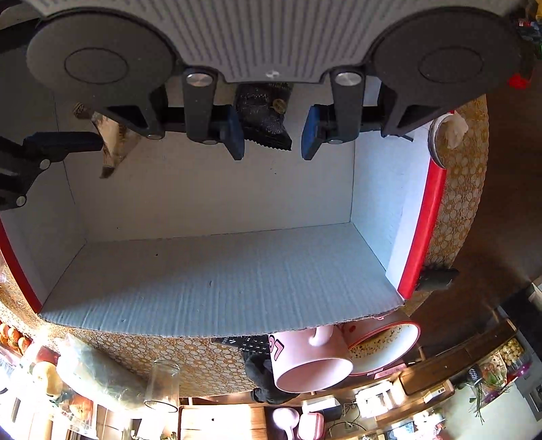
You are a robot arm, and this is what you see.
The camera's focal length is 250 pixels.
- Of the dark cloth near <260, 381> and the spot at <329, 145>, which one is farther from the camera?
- It would be the dark cloth near <260, 381>.
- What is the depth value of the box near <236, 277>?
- I'd estimate 7.1 inches.
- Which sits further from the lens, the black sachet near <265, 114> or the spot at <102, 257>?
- I think the spot at <102, 257>.
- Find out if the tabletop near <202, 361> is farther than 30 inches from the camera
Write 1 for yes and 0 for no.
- 0
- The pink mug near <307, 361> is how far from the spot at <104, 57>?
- About 9.6 inches apart.
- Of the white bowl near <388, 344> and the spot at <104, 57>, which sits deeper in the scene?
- That would be the white bowl near <388, 344>.
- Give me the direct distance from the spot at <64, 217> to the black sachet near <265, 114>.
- Around 7.9 inches.
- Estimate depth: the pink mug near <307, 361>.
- Looks like 7.9 inches.
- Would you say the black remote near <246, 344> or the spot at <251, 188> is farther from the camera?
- It would be the black remote near <246, 344>.
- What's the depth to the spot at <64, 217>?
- Around 6.9 inches.
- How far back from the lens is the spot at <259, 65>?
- The spot at <259, 65> sits about 2.1 inches away.
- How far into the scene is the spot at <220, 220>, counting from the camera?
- Roughly 8.8 inches from the viewpoint.
